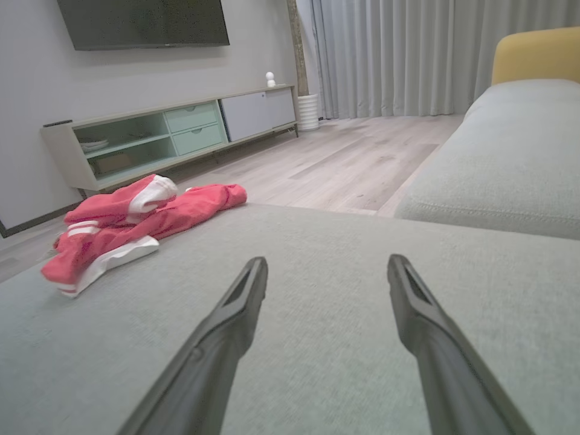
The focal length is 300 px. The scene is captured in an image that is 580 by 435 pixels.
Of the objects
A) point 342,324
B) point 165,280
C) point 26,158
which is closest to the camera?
point 342,324

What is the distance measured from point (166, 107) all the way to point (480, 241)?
215.1 centimetres

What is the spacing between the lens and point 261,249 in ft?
1.143

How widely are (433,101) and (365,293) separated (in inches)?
143.09

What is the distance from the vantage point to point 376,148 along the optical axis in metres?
2.279

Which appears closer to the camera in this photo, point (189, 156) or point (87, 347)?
point (87, 347)

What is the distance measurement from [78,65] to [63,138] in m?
0.541

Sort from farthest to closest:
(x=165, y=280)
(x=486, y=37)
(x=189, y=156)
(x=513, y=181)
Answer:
1. (x=486, y=37)
2. (x=189, y=156)
3. (x=513, y=181)
4. (x=165, y=280)

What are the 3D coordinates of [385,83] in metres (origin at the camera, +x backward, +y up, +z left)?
(-3.523, 1.585, -1.125)

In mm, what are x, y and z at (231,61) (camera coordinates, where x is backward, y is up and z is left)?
(-2838, 1390, 512)

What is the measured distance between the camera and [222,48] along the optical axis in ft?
9.032

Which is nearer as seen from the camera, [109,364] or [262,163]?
[109,364]

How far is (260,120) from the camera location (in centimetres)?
273.5

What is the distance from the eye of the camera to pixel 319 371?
18.3 centimetres

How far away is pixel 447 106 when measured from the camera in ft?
10.462

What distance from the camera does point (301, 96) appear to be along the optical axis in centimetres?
326.0

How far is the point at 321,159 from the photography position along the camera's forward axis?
2251 millimetres

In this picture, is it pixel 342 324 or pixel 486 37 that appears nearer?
pixel 342 324

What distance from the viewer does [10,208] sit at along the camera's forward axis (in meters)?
1.774

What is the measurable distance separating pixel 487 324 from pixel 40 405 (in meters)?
0.326

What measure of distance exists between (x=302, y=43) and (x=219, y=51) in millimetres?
1181

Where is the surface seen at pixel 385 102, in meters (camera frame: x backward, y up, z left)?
(-3.606, 1.394, -1.162)

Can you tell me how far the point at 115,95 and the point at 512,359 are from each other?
2.521m
